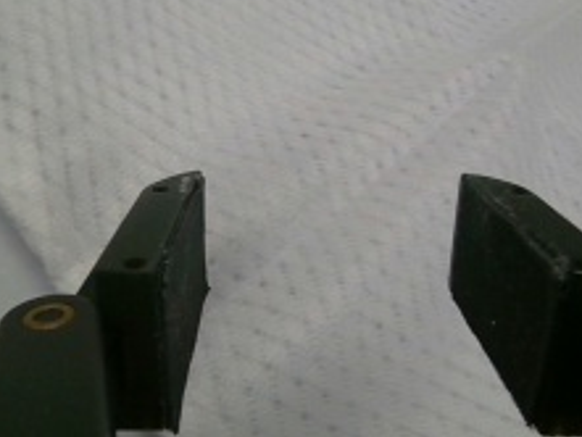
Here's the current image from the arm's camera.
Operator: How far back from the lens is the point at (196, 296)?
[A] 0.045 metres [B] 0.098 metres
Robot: B
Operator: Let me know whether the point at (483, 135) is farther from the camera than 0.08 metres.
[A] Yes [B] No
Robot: A
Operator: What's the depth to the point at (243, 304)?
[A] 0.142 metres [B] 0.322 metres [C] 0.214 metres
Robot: A
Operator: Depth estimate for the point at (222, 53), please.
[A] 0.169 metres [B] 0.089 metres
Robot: A
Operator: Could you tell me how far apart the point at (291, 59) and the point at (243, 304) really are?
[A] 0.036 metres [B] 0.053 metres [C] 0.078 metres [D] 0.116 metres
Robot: C
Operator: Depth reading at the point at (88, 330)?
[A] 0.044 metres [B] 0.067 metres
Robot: B
